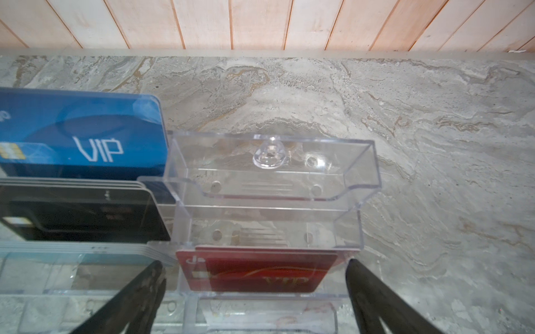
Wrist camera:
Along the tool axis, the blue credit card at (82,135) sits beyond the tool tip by 2 centimeters.
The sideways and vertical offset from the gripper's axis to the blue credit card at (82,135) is 8 centimeters to the left and 6 centimeters up.
